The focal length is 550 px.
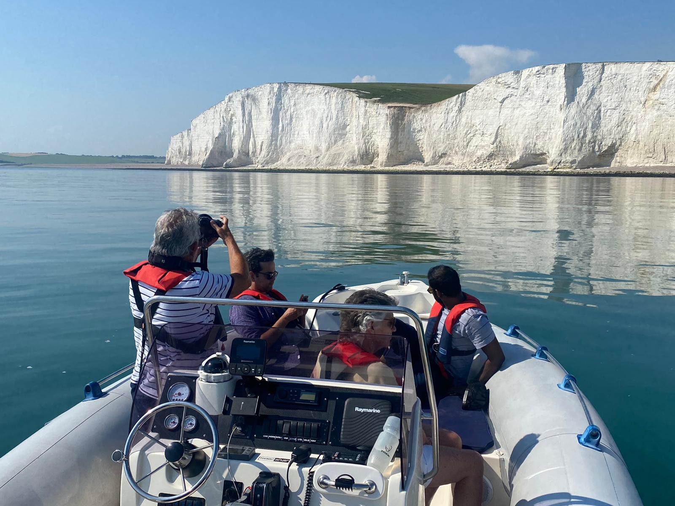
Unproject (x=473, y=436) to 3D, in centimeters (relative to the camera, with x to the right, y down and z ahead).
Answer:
(74, 99, 299)

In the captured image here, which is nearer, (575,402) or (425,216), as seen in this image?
(575,402)

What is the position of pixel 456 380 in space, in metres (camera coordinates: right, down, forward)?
(0.75, 0.80, 3.47)

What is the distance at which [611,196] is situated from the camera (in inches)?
951

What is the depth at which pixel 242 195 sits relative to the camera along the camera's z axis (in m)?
26.4

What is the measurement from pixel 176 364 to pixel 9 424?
3.04 m

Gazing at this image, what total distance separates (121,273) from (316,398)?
8.01m

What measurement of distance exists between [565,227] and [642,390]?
1020 cm

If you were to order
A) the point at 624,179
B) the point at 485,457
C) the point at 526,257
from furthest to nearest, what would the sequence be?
the point at 624,179 > the point at 526,257 > the point at 485,457

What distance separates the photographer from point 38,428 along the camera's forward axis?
14.3 feet

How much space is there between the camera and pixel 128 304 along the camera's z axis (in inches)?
293

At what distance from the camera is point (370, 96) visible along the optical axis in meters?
63.3

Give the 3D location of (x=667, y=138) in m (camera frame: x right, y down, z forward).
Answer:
(25.05, -8.70, 42.00)

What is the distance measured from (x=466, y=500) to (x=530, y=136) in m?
48.5

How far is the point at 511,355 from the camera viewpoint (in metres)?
4.00

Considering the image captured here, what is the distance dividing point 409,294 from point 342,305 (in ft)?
10.1

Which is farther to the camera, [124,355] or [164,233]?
[124,355]

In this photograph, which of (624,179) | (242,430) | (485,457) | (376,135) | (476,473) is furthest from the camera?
(376,135)

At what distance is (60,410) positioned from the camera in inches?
186

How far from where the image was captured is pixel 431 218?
1688 cm

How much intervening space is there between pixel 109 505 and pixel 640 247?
11709 mm

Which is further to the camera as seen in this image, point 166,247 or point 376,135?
point 376,135

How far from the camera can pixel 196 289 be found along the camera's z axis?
2.57 m
